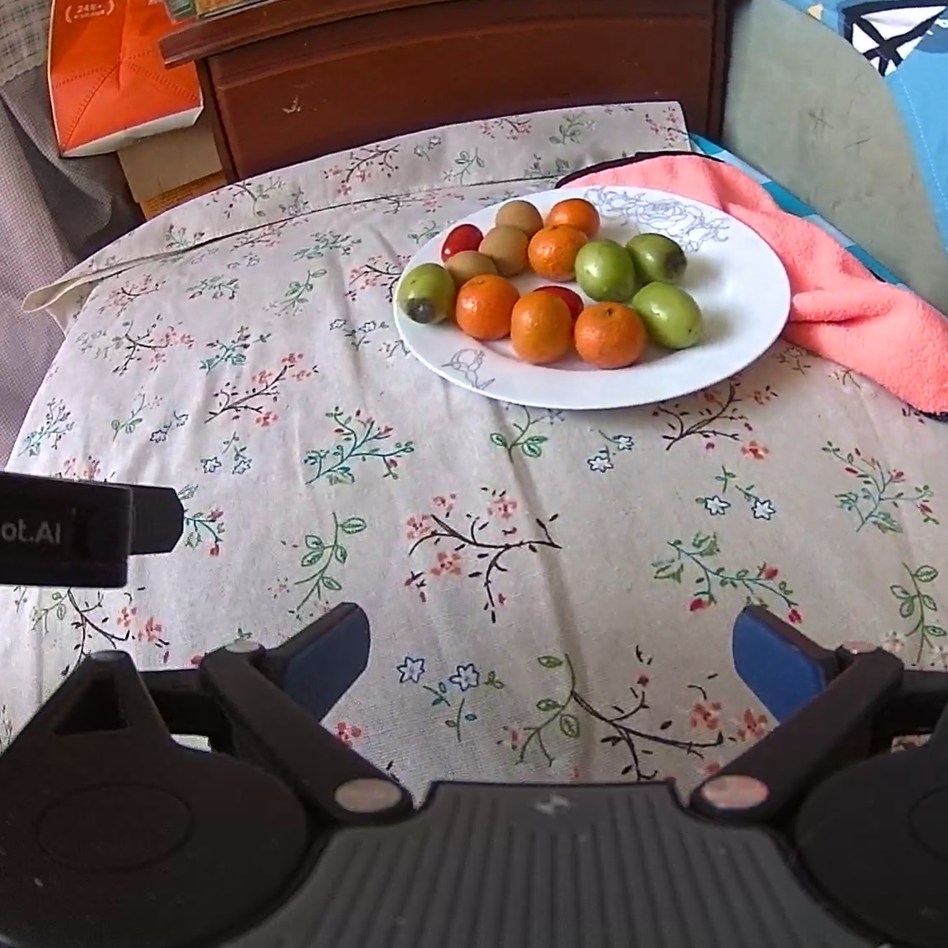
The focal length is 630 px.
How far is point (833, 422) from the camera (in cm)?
26.2
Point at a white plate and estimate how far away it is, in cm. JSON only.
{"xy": [737, 282], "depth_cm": 30.7}
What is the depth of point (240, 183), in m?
0.43
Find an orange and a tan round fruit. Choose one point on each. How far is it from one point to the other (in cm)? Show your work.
Orange: pixel (607, 331), depth ~ 25.9 cm
Tan round fruit: pixel (505, 244), depth ~ 32.0 cm
Offset across the image ~ 7.9 cm
Depth offset = 32.0 - 25.9 = 6.1 cm
Total distance = sqrt(offset across the image**2 + depth offset**2) = sqrt(7.9**2 + 6.1**2) = 10.0 cm
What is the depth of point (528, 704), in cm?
18.6
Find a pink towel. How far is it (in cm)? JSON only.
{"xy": [863, 324], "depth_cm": 27.4}
